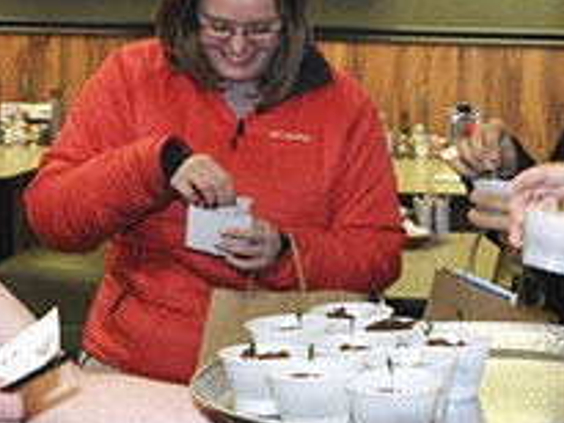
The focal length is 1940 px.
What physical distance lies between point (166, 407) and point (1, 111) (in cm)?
645

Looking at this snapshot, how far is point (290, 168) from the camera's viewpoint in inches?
141

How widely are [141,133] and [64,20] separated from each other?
234 inches

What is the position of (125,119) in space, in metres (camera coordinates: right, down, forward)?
(-0.29, -0.17, 3.61)

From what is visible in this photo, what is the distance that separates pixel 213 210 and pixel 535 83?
6.03 meters

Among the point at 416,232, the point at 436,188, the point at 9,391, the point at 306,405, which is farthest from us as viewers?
the point at 436,188

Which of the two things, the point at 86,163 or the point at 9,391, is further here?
the point at 86,163

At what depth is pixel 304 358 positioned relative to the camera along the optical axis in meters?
2.32

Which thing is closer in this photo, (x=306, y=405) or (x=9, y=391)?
(x=9, y=391)

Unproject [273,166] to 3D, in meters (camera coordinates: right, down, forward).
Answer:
(-0.02, -0.08, 3.57)

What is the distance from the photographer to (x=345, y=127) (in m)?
3.62

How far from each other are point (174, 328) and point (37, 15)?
6216mm

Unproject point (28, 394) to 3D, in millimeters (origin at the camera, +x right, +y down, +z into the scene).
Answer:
(-305, 221, 2351)

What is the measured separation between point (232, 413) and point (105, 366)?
1.37 m

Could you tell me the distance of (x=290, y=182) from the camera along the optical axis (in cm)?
357

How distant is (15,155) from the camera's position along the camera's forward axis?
8051 millimetres

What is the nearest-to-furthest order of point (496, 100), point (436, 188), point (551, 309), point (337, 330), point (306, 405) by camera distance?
point (306, 405), point (337, 330), point (551, 309), point (436, 188), point (496, 100)

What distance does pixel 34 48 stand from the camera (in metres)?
9.44

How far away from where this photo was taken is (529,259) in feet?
8.13

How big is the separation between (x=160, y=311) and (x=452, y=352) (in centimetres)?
125

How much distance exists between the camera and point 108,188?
3.44m

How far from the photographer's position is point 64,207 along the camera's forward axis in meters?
3.55
